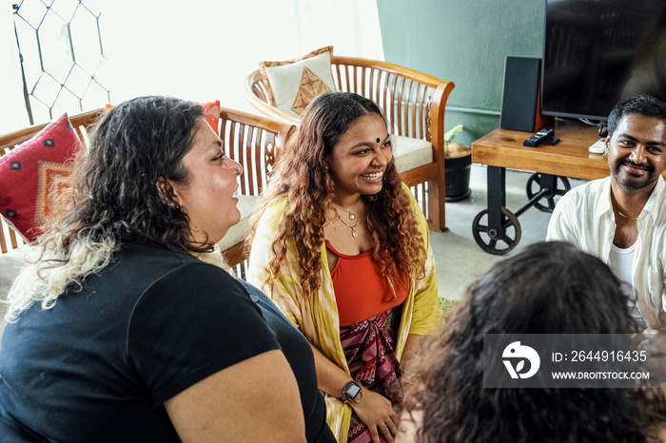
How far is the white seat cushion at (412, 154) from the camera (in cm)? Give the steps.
Edge pixels: (393, 154), (432, 154)
Real span parallel to the image plane: about 19.9 cm
Apparent span = 432 - 393 = 39 px
Focal length: about 620 px
Distance = focal length * real span / apparent span = 620 * 19.9 / 39 = 316.4 cm
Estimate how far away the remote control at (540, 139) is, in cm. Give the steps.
Edge pixels: (523, 144), (554, 132)
Real span parallel to the image plane: about 15.2 cm
Apparent span = sqrt((554 - 523)^2 + (144 - 132)^2) = 33 px
Distance = focal length * real span / apparent span = 620 * 15.2 / 33 = 285.6 cm
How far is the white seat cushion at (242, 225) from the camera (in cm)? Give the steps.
Edge pixels: (246, 195), (224, 251)
Real span parallel to the image plane: about 23.8 cm
Apparent span = sqrt((246 - 224)^2 + (251 - 195)^2) = 60 px
Distance = focal length * real span / apparent span = 620 * 23.8 / 60 = 245.9 cm
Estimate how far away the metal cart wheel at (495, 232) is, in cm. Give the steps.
Edge pixels: (471, 231), (521, 231)
Real span parallel to the image plane: about 25.1 cm
Apparent span = 521 - 471 = 50 px
Distance = focal length * real span / apparent span = 620 * 25.1 / 50 = 311.2 cm
